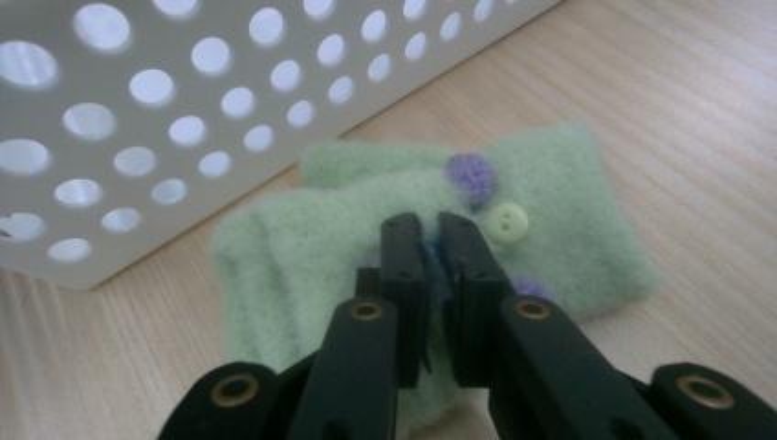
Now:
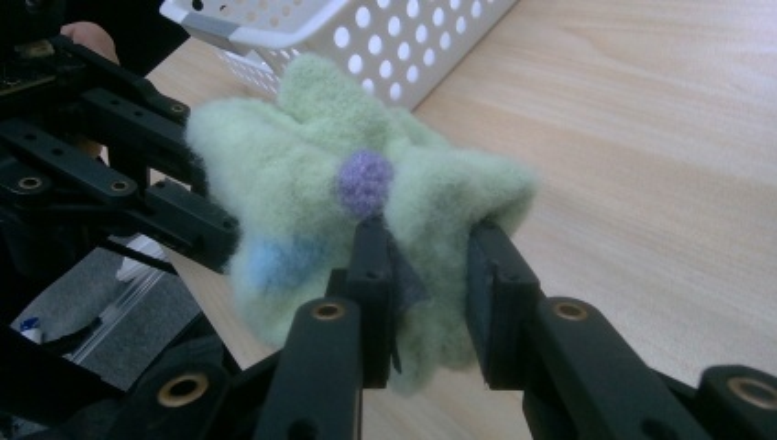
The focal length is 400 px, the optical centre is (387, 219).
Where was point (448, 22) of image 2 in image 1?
[256, 120]
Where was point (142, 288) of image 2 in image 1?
out of view
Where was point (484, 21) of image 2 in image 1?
[347, 116]
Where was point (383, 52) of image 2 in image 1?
[50, 174]
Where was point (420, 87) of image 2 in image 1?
[183, 211]
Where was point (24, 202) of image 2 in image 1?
moved
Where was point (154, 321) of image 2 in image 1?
out of view
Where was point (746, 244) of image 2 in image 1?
out of view
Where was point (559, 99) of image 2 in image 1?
hidden
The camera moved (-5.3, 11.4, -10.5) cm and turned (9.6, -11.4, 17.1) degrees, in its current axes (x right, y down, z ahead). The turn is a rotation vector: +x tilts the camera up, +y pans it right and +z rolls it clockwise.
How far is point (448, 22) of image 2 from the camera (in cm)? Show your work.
Same point in image 1: (256, 120)
Lens distortion: small
Corrected for the turn = (256, 120) rotated by (-9.6, 11.4, -17.1) degrees = (329, 219)
Parallax in y = 219 − 22 = 197 px
Pixels from centre = 219 − 219 = 0 px
Depth = (focal length × move down − pixels from centre × move ahead) / parallax = (400 × 11.4 − 0 × (-10.5)) / 197 = (4560 − 0) / 197 = 4560 / 197 = 23.1 cm
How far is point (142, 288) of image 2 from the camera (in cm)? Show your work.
Same point in image 1: out of view, so can't triangulate
Estimated depth ≈ 133.5 cm
